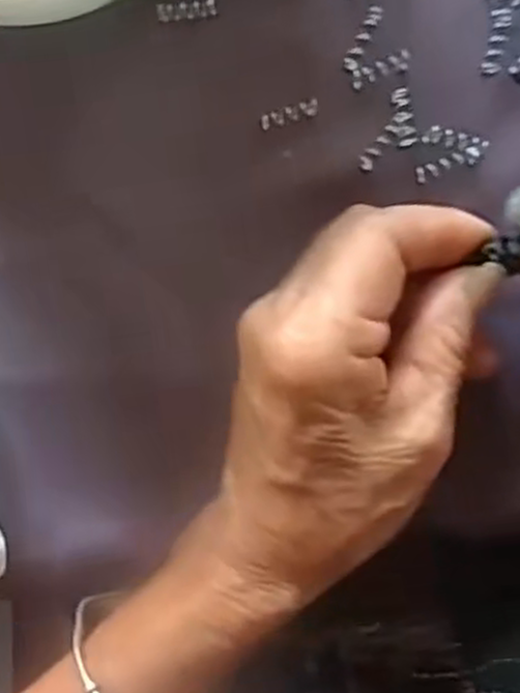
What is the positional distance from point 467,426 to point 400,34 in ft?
0.431

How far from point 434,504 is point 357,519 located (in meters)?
0.076

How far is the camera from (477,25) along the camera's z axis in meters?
0.262

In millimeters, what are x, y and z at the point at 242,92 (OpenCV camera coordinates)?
(-7, -82, 259)

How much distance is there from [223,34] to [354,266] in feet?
0.320

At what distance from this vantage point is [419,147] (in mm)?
264

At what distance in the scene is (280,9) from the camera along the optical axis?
0.848 ft

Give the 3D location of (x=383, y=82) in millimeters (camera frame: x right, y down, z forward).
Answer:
(38, -84, 261)

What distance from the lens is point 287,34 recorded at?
0.260 meters

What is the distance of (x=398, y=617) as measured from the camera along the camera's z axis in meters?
0.318

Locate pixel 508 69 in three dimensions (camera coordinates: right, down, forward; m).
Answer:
(0.076, -0.087, 0.264)

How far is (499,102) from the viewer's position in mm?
264

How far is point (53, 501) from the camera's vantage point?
0.271 metres

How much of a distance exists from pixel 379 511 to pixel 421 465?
17mm

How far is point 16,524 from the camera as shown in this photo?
27.1cm

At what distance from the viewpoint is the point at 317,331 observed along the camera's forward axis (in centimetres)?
20.8
